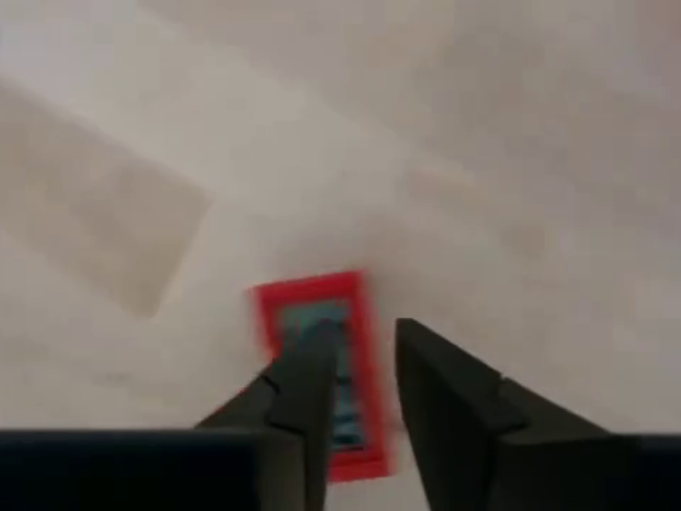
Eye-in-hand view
Quick one: the spot at (426,376) or the spot at (471,114), which is farther out from the camera? spot at (471,114)
Please report the distance between the lens and the spot at (592,142). (in cm) Round it. Just the number. 16
Is the spot at (57,198) located more distant from the camera compared to the spot at (511,403)? yes
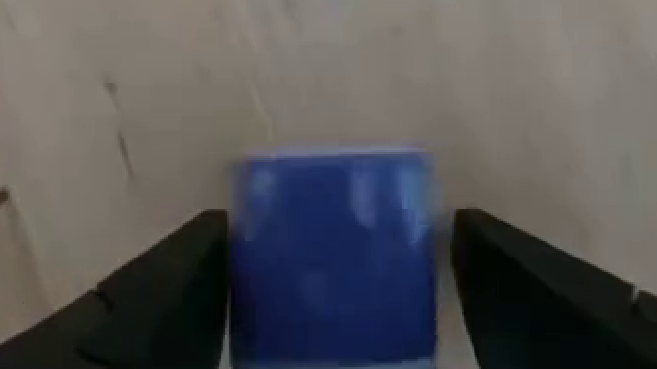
Quick one: the spot at (583,218) or the spot at (210,269), which is farther out from the camera? spot at (583,218)
Please report the distance between the lens and the spot at (490,36). (in cm) Round it. Just the number. 11
Is the spot at (231,265) located more distant from the camera compared to the spot at (646,8)? no
